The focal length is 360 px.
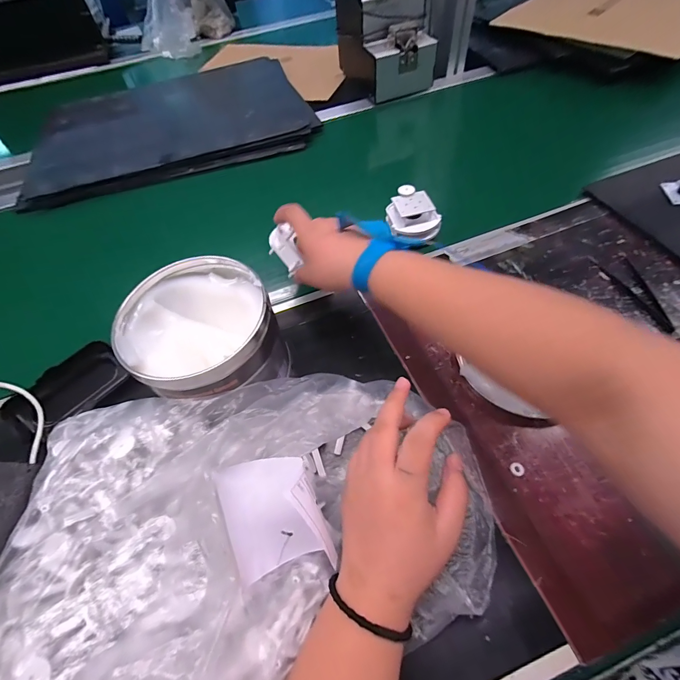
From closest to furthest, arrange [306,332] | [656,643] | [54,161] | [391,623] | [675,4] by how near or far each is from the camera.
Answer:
[391,623] → [656,643] → [306,332] → [54,161] → [675,4]

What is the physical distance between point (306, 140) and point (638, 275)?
1.751ft

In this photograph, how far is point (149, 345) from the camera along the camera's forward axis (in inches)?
12.45

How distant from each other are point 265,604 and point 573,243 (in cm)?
49.2

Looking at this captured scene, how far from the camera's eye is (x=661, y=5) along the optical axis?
81.6cm

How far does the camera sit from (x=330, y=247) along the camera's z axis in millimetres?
323

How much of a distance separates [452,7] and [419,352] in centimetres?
71.5

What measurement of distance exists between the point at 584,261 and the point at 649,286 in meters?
0.068

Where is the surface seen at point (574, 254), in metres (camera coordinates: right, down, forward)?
(0.281, -0.102, 0.432)

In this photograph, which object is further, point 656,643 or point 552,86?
point 552,86

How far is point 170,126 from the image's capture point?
0.679 meters

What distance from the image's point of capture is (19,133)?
1002 mm

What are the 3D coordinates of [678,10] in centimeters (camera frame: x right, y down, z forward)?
(75.1, -73.0, 79.9)

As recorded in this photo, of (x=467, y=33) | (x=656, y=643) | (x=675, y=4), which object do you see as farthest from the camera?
(x=675, y=4)

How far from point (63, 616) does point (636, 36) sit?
1.362m

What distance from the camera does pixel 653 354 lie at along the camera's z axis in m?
0.194

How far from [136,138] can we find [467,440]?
0.749 m

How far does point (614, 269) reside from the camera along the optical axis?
413mm

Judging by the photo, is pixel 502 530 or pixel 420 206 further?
pixel 420 206

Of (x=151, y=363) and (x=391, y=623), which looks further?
(x=151, y=363)

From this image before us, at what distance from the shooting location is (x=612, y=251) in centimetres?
43.0

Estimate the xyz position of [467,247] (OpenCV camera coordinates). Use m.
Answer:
(0.161, -0.117, 0.453)

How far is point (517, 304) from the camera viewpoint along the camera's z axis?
232 mm
